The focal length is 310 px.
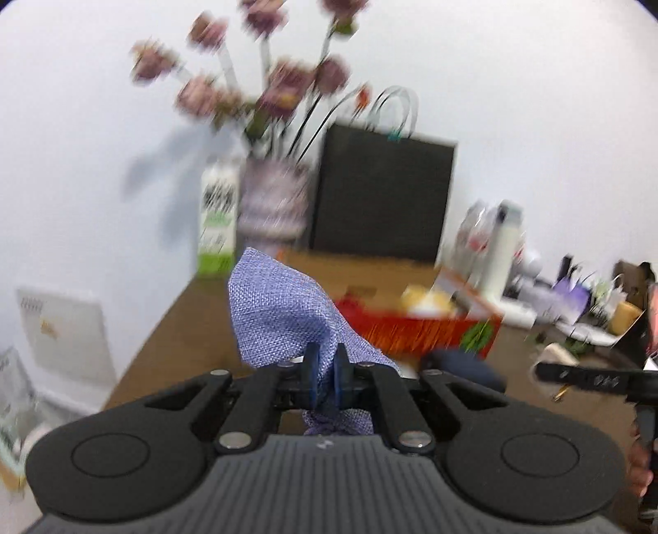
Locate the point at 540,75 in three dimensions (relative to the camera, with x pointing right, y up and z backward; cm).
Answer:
(62.3, 58.0, -58.5)

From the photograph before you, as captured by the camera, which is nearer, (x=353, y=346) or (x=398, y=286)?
(x=353, y=346)

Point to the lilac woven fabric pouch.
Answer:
[284, 316]

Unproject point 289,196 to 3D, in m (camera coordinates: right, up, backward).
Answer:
(-0.067, 0.142, -0.541)

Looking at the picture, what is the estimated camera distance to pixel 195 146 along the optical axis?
0.601m

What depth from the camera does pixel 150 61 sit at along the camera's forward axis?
348 millimetres

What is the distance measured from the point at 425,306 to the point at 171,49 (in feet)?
2.552

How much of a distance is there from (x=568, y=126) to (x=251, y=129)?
91.5 cm

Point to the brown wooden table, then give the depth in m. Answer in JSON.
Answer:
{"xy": [173, 341], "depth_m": 0.363}

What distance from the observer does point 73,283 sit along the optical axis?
667mm

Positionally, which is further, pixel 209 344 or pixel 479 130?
pixel 479 130

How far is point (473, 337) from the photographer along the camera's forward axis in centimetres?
40.3

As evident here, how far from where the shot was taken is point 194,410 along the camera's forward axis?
68mm

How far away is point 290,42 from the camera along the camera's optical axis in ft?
1.766

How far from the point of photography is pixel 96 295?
68.7 centimetres

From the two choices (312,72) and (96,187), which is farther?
(96,187)

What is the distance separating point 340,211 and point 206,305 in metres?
0.296

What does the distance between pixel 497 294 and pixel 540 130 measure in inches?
20.02

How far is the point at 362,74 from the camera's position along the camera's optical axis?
57.8 cm
